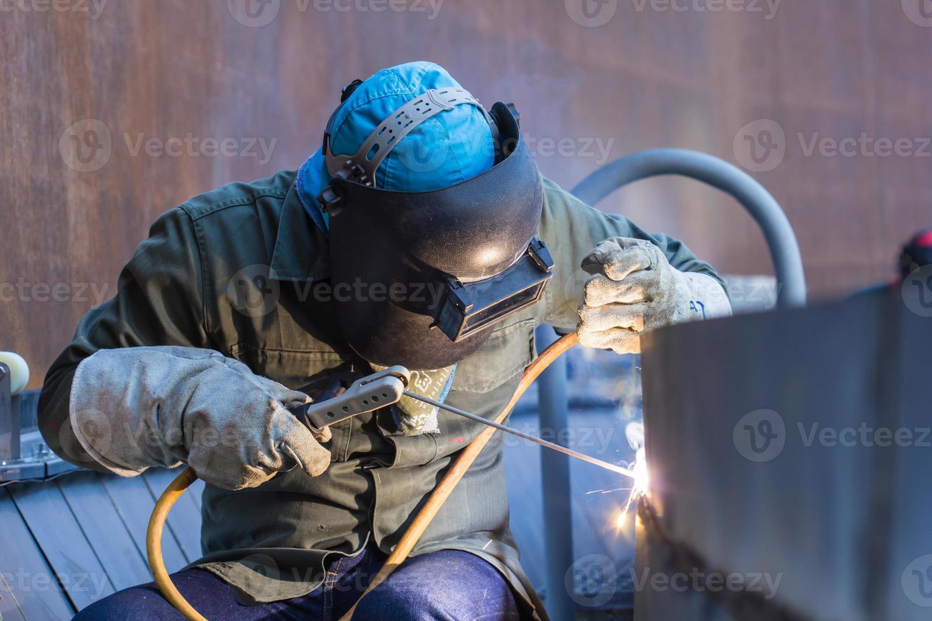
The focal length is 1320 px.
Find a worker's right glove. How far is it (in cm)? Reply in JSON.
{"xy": [189, 417], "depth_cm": 145.4}
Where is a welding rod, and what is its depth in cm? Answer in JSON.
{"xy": [522, 435], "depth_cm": 148.9}
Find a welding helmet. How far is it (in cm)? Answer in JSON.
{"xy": [432, 242], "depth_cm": 140.1}
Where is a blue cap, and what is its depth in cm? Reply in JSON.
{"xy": [416, 151], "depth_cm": 141.5}
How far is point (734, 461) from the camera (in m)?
1.139
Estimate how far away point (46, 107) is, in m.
2.195
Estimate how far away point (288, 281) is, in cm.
158.3
